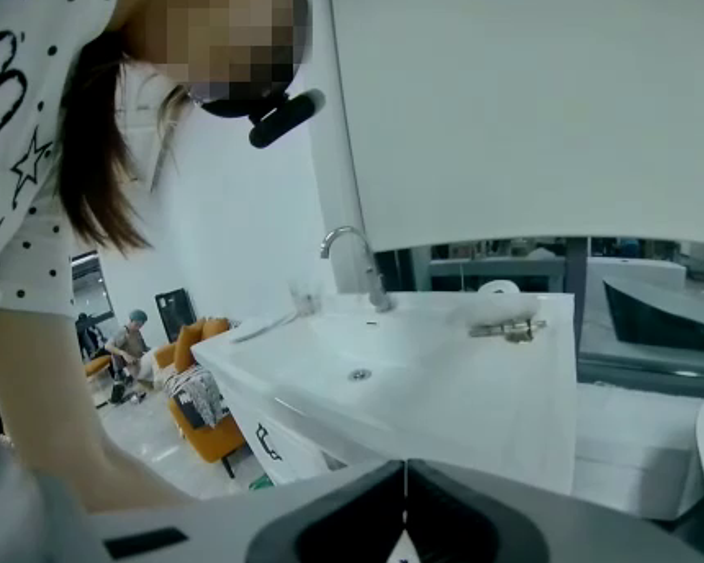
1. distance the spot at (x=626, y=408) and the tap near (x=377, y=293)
84 cm
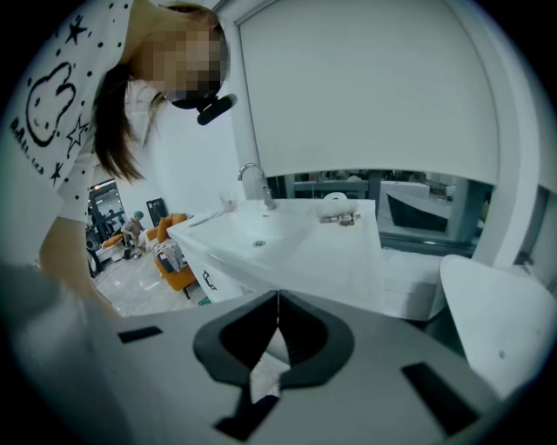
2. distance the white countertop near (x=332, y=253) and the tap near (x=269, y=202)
42 cm
